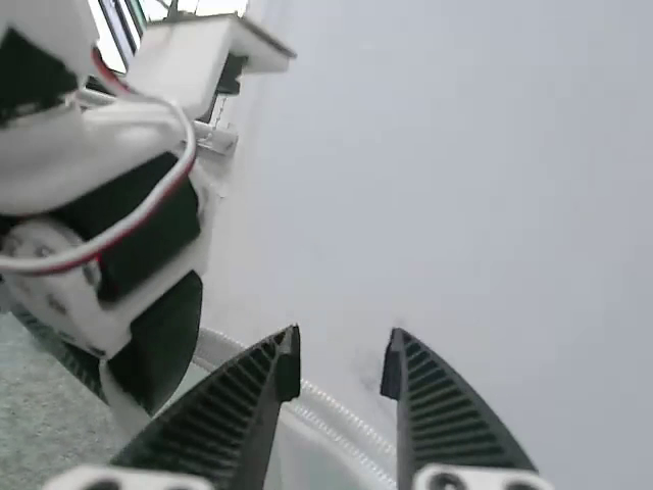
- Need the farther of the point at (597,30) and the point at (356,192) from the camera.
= point at (356,192)
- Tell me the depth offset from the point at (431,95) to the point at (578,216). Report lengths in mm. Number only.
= -85
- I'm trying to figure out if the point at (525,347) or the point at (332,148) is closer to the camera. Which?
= point at (525,347)
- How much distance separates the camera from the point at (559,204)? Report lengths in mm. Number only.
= 441
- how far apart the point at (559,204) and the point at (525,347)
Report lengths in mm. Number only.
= 141
